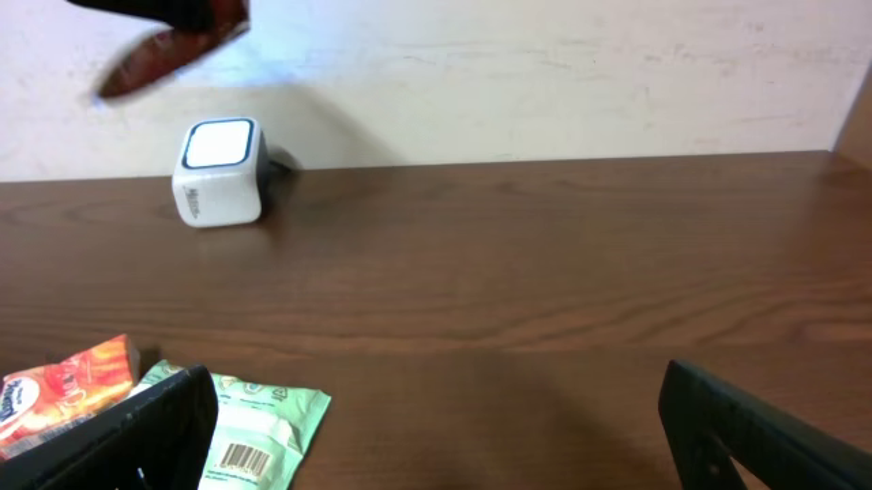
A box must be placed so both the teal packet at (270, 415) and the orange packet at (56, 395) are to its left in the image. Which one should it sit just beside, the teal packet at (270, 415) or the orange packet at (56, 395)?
the teal packet
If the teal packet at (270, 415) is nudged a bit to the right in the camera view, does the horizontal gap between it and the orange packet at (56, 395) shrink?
no
